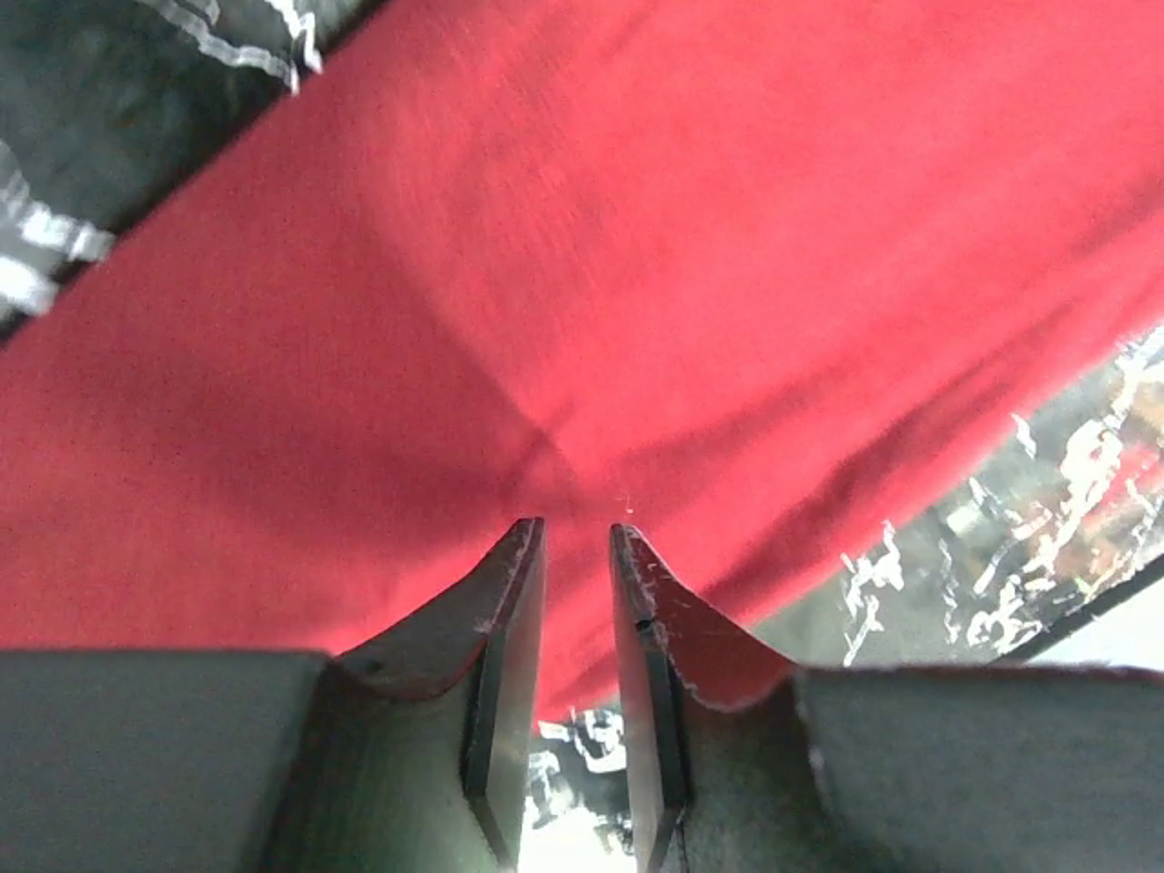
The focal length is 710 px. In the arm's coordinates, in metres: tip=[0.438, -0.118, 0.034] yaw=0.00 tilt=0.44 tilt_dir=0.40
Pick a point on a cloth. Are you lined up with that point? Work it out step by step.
Cloth: pixel (710, 273)
Spot straight below the gripper: (548, 486)
Offset right in the image: about 0.033 m
Offset up in the image: about 0.047 m
Image right, in the arm's axes = (cos(yaw), sin(yaw)) = (cos(0.00), sin(0.00)) = (1.000, 0.000)
Image up, in the arm's axes = (-sin(yaw), cos(yaw)) = (0.000, 1.000)
Move = offset right * image right + offset up * image up = 0.033 * (1.000, 0.000) + 0.047 * (0.000, 1.000) = (0.033, 0.047) m
Goal = tip + move = (0.438, -0.118) + (0.033, 0.047) = (0.471, -0.071) m
Length of the move = sqrt(0.033^2 + 0.047^2) = 0.057 m
Lined up (within 0.02 m)? 0.057 >= 0.02, so no
